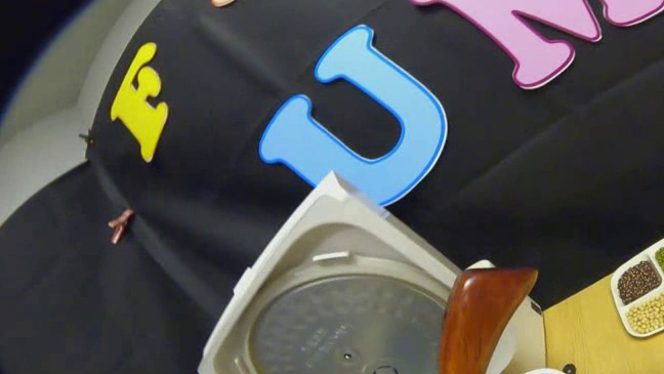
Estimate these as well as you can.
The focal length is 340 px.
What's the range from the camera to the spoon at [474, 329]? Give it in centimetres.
9.1 cm.
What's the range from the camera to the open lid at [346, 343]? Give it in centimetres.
22.7 cm.
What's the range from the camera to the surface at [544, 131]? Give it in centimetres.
43.3 cm.
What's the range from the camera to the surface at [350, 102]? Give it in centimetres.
57.3 cm.
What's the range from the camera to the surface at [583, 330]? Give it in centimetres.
32.3 cm.
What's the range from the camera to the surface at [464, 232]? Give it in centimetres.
54.2 cm.
